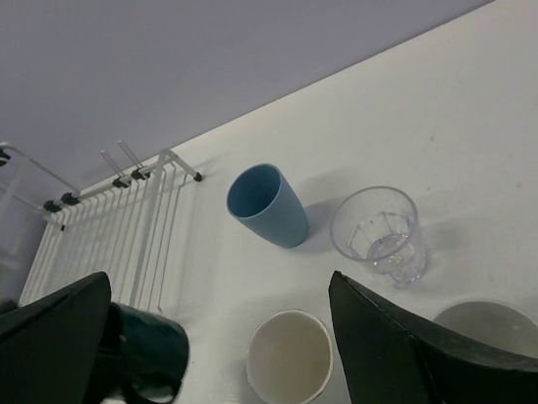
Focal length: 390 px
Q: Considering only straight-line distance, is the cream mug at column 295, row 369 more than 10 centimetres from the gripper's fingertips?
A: Yes
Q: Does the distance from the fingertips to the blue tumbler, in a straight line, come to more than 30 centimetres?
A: Yes
